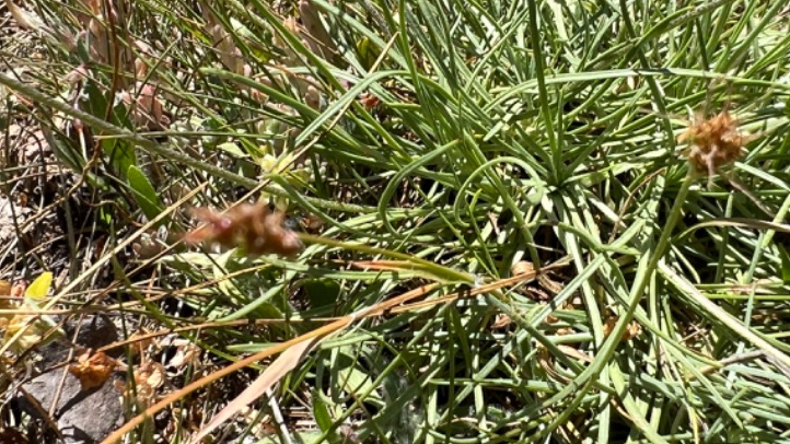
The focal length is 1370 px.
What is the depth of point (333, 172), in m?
0.43
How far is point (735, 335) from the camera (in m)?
0.37
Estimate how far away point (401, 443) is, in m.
0.37
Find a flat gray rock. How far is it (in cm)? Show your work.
Pixel: (77, 405)
Edge pixels: (20, 388), (125, 416)
Apparent span = √((125 − 20)² + (416 − 388)²) = 109 px
Real span ≈ 3.0 cm
Depth = focal length × real span ÷ apparent span = 1370 × 3.0 ÷ 109 = 37.7 cm
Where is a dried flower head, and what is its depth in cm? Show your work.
Pixel: (245, 230)
Edge pixels: (189, 231), (300, 237)
Apparent span = √((300 − 189)² + (237 − 231)²) = 111 px
Real span ≈ 1.9 cm
Depth = focal length × real span ÷ apparent span = 1370 × 1.9 ÷ 111 = 23.5 cm
